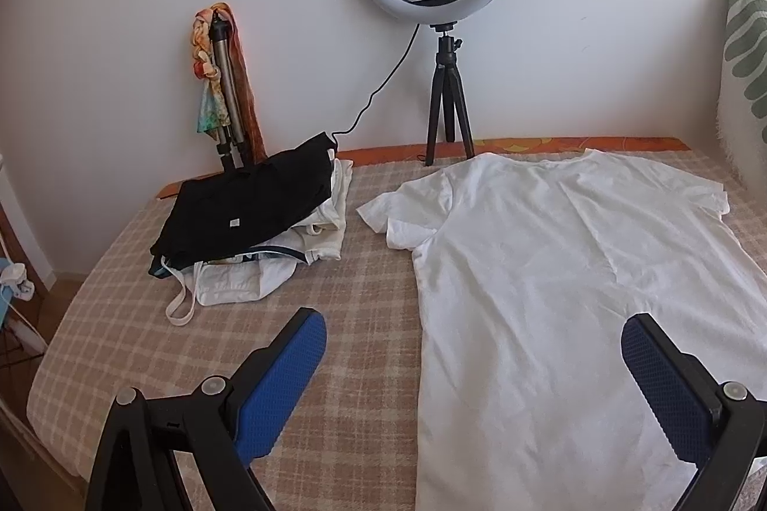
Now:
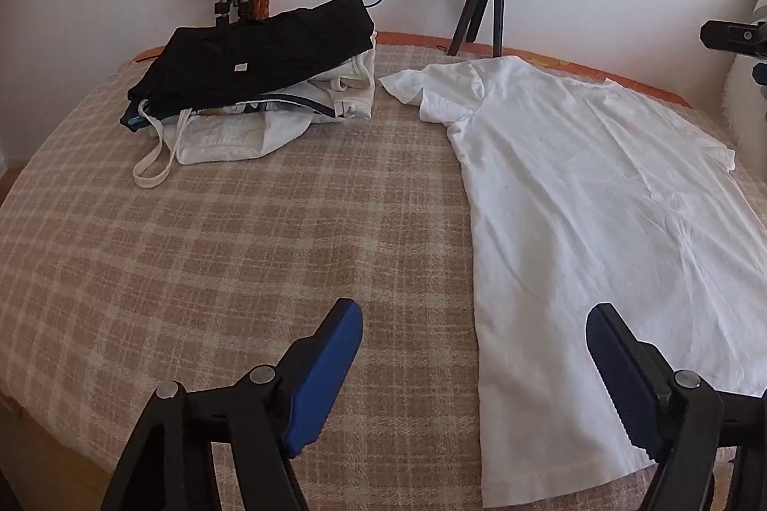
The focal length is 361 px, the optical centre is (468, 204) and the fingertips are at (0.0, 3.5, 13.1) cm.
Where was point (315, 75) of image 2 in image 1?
[293, 225]
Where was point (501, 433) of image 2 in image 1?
out of view
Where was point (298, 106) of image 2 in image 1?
[281, 255]
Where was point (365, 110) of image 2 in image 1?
[333, 253]
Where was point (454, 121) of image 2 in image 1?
[416, 246]
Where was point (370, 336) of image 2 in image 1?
[337, 442]
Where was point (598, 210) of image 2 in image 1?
[550, 311]
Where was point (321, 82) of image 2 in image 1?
[300, 228]
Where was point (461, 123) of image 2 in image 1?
[423, 246]
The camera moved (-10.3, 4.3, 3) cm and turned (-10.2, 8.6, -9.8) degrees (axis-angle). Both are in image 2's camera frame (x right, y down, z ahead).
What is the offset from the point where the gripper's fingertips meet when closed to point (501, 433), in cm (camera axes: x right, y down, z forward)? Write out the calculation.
In image 1: out of view, so can't triangulate
Depth by eye ≈ 16.5 cm
Right of the camera ≈ 1.7 cm
Down from the camera ≈ 12.3 cm
From the fingertips = (right, down, depth) − fingertips = (1.7, 12.3, 16.5) − (0.0, 3.5, 13.1) = (1.7, 8.8, 3.4) cm
Between the fingers? no
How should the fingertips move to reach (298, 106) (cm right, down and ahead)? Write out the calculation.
In image 1: (281, 255)
Lens distortion: too large to triangulate
Depth by eye ≈ 29.4 cm
Right of the camera ≈ -15.5 cm
Down from the camera ≈ -8.9 cm
From the fingertips = (right, down, depth) − fingertips = (-15.5, -8.9, 29.4) − (0.0, 3.5, 13.1) = (-15.5, -12.4, 16.3) cm
Between the fingers? no
